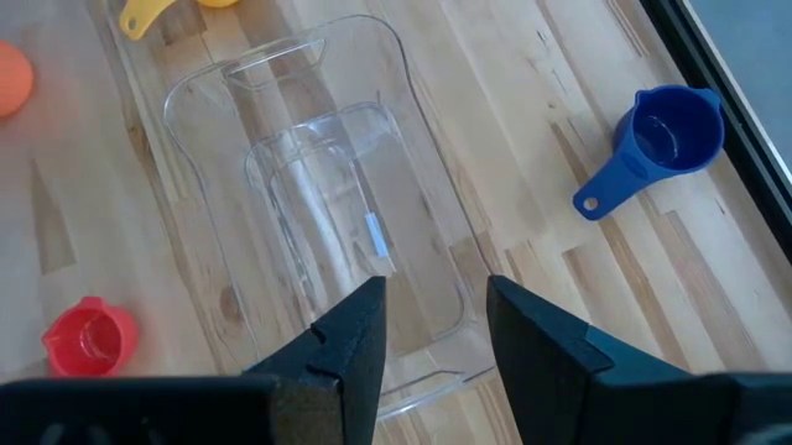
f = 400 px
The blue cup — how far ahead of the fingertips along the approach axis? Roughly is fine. Approx. 277mm.
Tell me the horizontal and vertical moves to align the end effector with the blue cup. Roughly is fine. Right: 233mm; up: 9mm.
